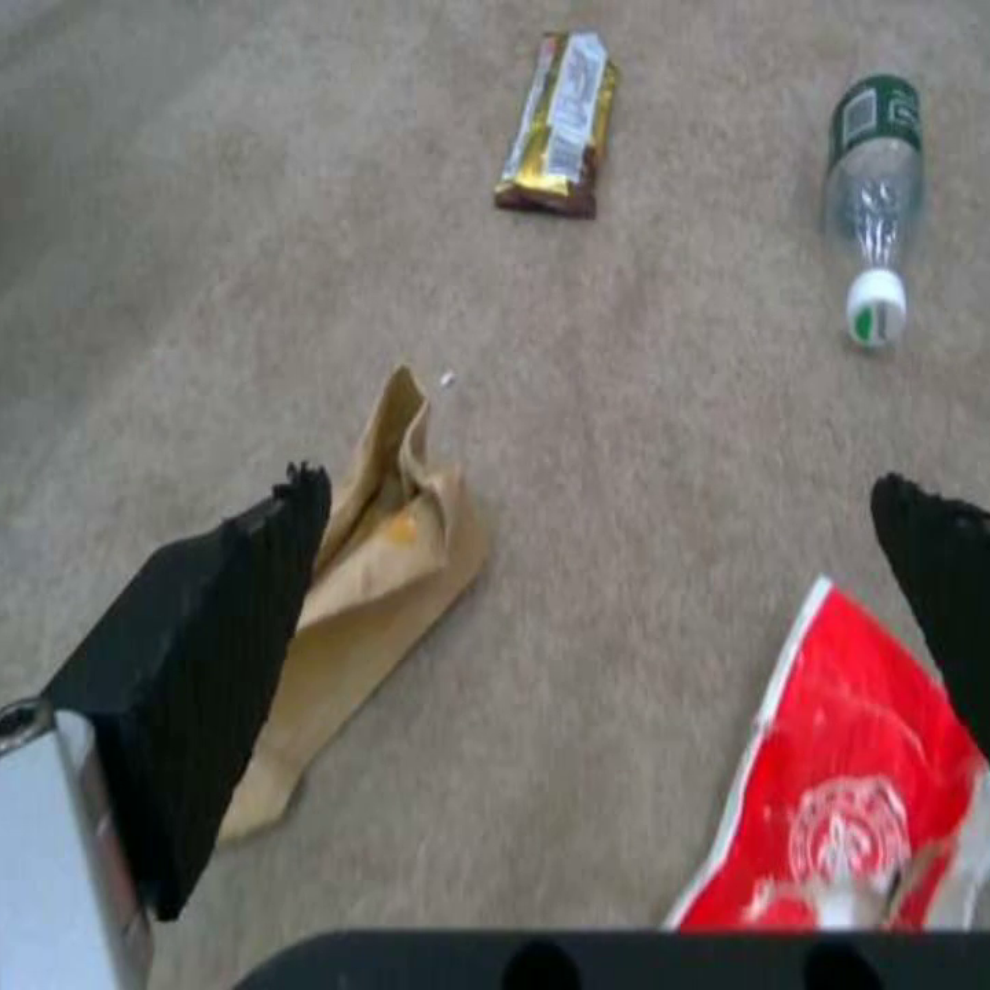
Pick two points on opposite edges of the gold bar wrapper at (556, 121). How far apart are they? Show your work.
Physical size ≈ 6.8 cm
Endpoints: (521, 115), (607, 131)
Size in pixels = √((607 − 521)² + (131 − 115)²) = 87 px
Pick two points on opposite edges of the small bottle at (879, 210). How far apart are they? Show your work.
Physical size ≈ 5.8 cm
Endpoints: (823, 208), (917, 213)
Size in pixels = √((917 − 823)² + (213 − 208)²) = 94 px
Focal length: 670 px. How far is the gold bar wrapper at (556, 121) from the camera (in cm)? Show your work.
Depth = focal length × physical size / size in pixels = 670 × 6.8 / 87 = 52.4 cm
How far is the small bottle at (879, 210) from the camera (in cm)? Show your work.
Depth = focal length × physical size / size in pixels = 670 × 5.8 / 94 = 41.3 cm
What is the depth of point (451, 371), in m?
0.405
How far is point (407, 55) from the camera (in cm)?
59.2
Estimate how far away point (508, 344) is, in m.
0.414
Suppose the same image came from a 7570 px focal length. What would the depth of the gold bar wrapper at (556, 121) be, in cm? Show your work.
Depth = focal length × physical size / size in pixels = 7570 × 6.8 / 87 = 591.7 cm
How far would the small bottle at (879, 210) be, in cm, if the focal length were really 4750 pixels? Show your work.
Depth = focal length × physical size / size in pixels = 4750 × 5.8 / 94 = 293.1 cm
